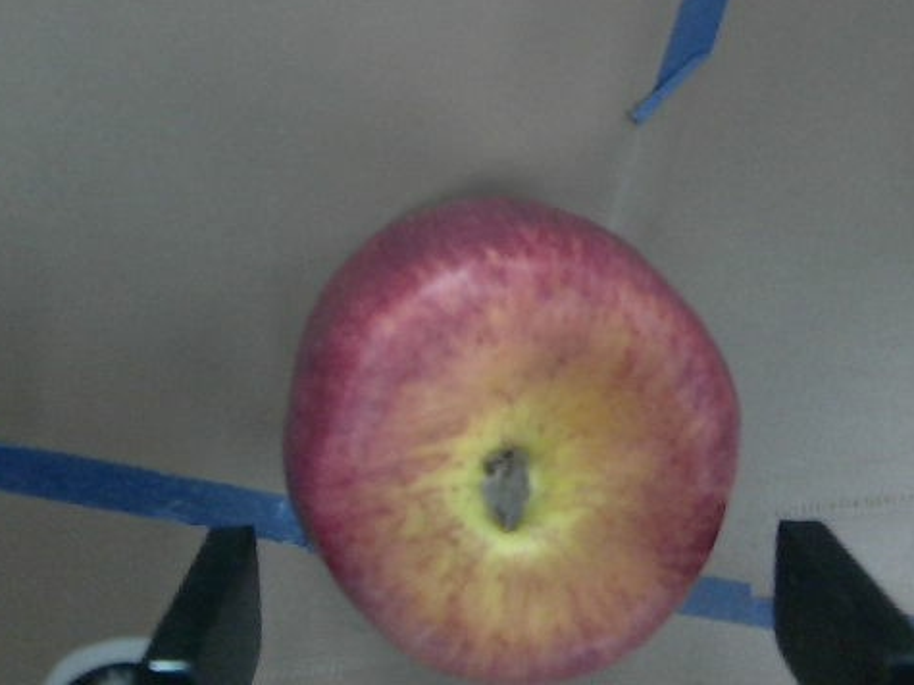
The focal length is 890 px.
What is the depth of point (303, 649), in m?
0.192
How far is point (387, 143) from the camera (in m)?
0.181
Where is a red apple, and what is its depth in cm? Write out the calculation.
Position in the image: (516, 416)
Opposite edges: (351, 596), (664, 283)
Size in the image = √((664 - 351)² + (596 - 283)²) = 443 px
Actual size ≈ 6.9 cm
Depth = focal length · actual size / size in the image = 890 · 6.9 / 443 = 13.9 cm
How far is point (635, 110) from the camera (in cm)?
18.9
